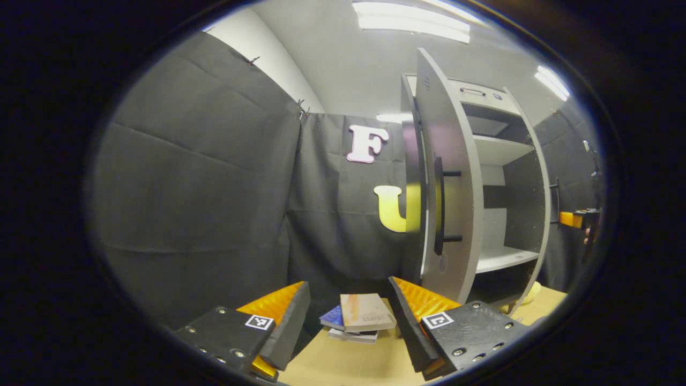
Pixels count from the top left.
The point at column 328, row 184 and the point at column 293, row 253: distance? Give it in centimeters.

48.9 cm.

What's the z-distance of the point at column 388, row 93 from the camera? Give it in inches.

83.1 in.

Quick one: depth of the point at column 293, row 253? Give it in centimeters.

86.4 cm.

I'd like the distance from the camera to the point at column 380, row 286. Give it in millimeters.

819 mm.

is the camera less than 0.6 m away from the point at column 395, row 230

No.

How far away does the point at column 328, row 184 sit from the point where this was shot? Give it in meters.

0.989 m.

